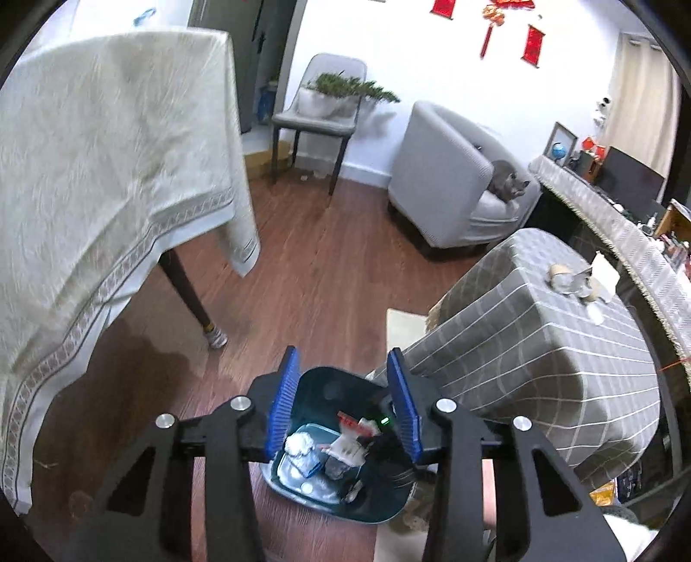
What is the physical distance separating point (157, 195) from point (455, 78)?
1.693 metres

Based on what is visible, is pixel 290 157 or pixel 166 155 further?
pixel 290 157

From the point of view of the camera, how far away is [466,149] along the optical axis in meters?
0.838

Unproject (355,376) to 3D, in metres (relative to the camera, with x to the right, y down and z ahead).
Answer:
(0.018, 0.144, 0.408)

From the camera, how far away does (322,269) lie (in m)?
1.000

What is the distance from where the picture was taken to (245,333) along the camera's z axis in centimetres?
73.7

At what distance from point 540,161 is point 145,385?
231.5 cm

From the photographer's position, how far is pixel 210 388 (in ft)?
1.935

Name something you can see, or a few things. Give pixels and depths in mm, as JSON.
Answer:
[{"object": "dark table leg", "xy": [186, 294], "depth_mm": 505}, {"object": "bin", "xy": [328, 389], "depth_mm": 462}, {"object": "grey checked cloth", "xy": [539, 346], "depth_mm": 237}, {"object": "foil ball", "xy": [299, 445], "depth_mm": 498}, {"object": "package", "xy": [352, 440], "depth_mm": 346}, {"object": "wood floor", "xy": [311, 281], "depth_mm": 945}]

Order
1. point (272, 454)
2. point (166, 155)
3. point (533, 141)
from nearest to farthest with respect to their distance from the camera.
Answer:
1. point (272, 454)
2. point (166, 155)
3. point (533, 141)

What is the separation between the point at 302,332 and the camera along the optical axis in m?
0.784

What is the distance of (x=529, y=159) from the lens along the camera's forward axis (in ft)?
4.449

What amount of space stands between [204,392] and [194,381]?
0.042m

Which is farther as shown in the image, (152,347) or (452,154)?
(452,154)

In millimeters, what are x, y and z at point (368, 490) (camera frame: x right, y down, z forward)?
(52, 427, 434)

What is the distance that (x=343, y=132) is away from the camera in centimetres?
108.5

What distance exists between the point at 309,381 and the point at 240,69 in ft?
8.416

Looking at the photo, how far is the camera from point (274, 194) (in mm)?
1348
